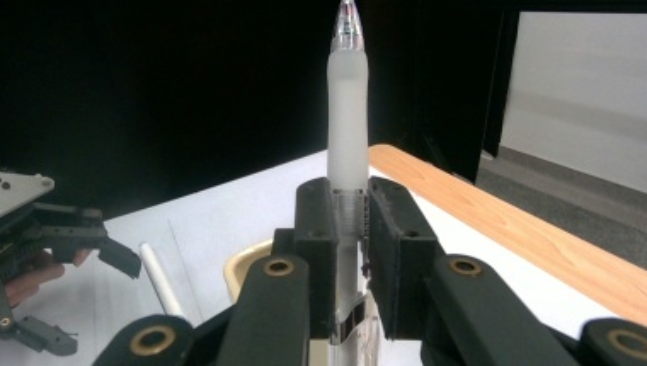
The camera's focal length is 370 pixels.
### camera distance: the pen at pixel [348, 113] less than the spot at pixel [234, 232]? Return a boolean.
true

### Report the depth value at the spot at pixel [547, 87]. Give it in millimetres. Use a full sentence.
The depth of the spot at pixel [547, 87] is 1541 millimetres.

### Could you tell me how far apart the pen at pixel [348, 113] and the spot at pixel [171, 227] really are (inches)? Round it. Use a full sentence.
The direct distance between the pen at pixel [348, 113] and the spot at pixel [171, 227] works out to 17 inches.

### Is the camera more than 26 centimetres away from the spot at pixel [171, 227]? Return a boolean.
true

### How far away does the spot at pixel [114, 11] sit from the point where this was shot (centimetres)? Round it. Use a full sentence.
The spot at pixel [114, 11] sits 94 centimetres from the camera.

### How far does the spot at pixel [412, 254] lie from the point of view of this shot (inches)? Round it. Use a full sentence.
Relative to the camera, the spot at pixel [412, 254] sits at a depth of 3 inches.

